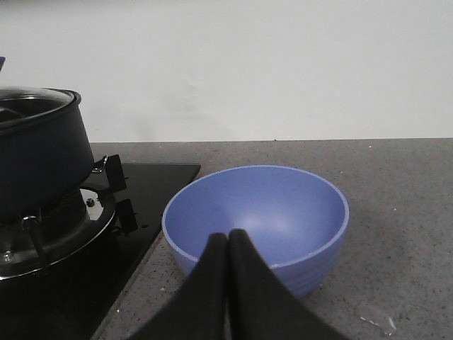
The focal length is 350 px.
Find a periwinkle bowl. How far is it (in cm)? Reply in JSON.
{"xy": [258, 219], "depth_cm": 34.5}
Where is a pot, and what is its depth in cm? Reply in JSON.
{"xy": [39, 152], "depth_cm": 32.0}
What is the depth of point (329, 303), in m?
0.278
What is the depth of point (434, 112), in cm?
52.5
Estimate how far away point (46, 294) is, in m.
0.315
